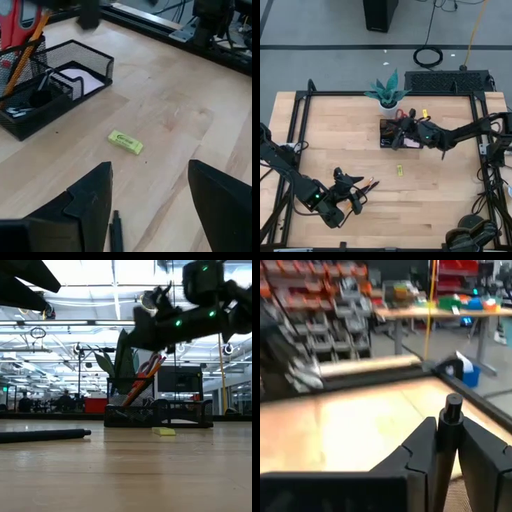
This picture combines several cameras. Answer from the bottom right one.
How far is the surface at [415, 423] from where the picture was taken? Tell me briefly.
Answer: That's 40.2 centimeters.
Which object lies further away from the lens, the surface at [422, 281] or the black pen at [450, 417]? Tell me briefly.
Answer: The surface at [422, 281], I'd say.
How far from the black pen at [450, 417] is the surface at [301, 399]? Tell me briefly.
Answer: My estimate is 44.9 centimeters.
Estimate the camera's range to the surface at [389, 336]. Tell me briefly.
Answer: The surface at [389, 336] sits about 393.5 centimeters away.
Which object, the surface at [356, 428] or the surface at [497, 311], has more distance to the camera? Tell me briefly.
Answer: The surface at [497, 311], I'd say.
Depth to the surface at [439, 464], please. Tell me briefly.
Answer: That's 9.7 centimeters.
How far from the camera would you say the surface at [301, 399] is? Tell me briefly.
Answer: Looks like 49.4 centimeters.
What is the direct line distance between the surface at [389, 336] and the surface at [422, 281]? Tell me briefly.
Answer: 119.1 centimeters
